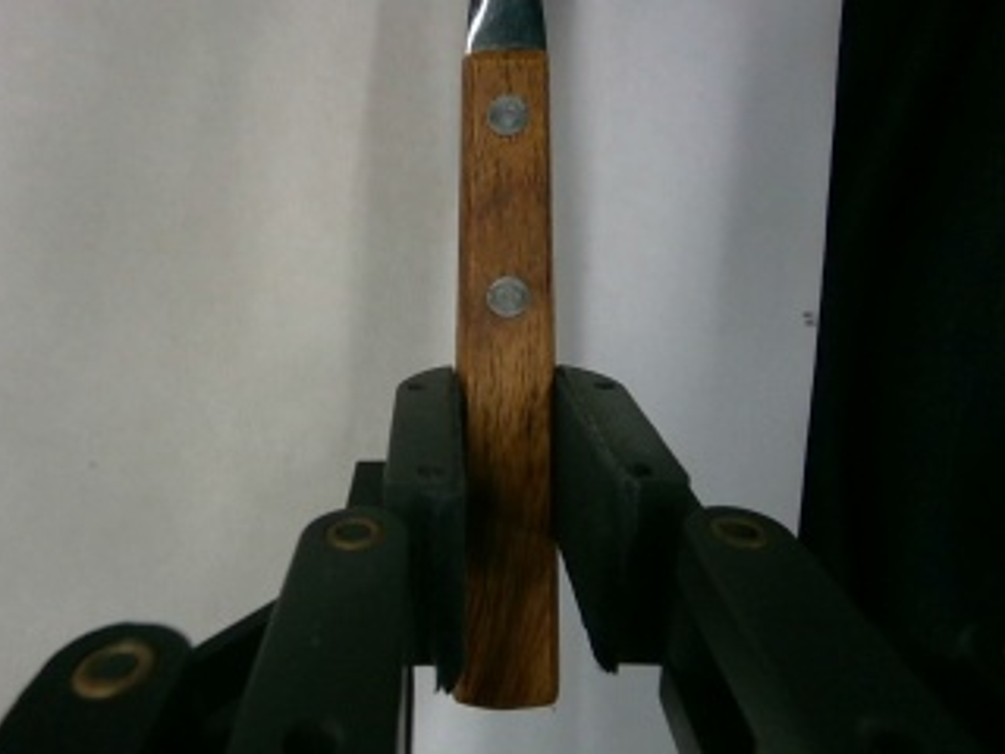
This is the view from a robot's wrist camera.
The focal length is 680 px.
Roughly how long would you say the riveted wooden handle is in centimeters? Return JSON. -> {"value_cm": 8.7}
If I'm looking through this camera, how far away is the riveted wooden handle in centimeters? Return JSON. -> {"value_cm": 8.9}
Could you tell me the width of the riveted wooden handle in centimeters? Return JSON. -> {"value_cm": 1.2}
